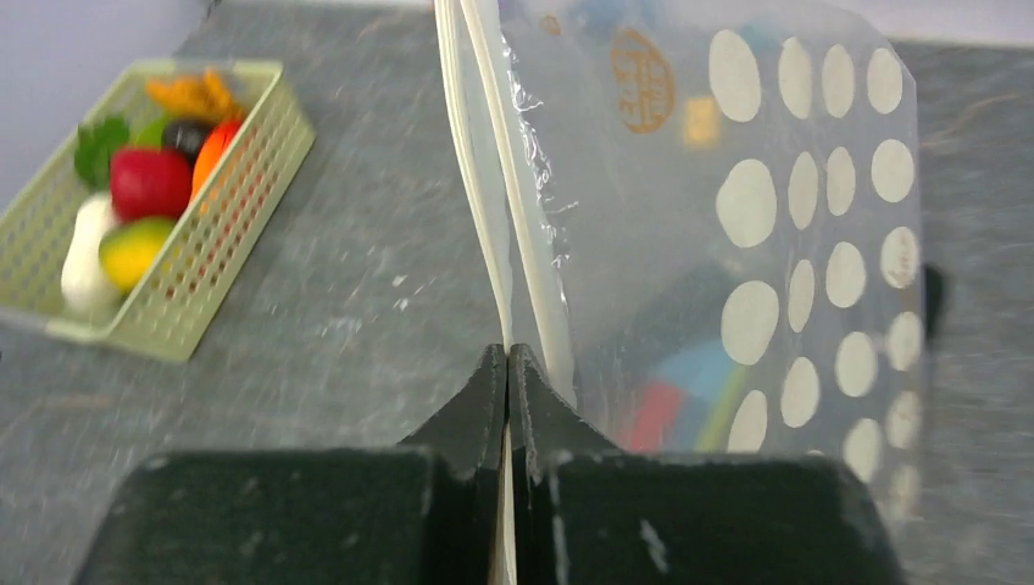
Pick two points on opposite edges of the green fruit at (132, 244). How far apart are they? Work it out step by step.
True size ≈ 6.2 cm
Endpoints: (109, 276), (153, 217)
Apparent size = sqrt((153 - 109)^2 + (276 - 217)^2) = 74 px
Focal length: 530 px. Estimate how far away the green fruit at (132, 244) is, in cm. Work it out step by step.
Depth = focal length * true size / apparent size = 530 * 6.2 / 74 = 44.4 cm
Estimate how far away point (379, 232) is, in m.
0.483
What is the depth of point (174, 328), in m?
0.433
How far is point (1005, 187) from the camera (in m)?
0.380
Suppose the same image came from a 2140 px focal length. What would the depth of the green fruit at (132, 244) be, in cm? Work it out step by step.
Depth = focal length * true size / apparent size = 2140 * 6.2 / 74 = 179.3 cm
